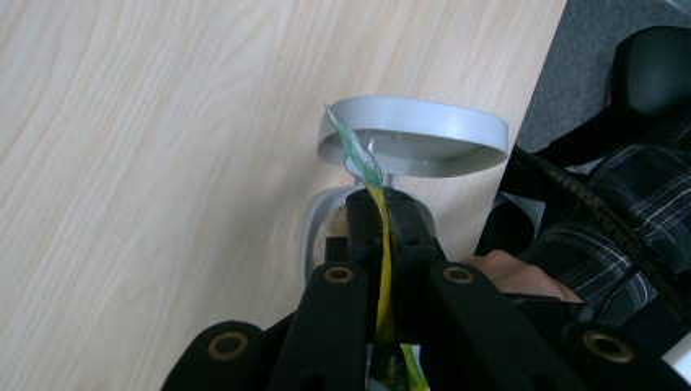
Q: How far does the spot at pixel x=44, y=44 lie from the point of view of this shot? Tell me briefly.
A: Maybe 0.265 m.
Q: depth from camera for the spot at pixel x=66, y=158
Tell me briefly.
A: Around 0.265 m.
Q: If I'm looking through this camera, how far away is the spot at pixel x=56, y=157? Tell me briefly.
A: I'd say 0.264 m.
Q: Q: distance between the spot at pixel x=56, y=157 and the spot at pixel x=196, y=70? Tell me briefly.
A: My estimate is 0.123 m.
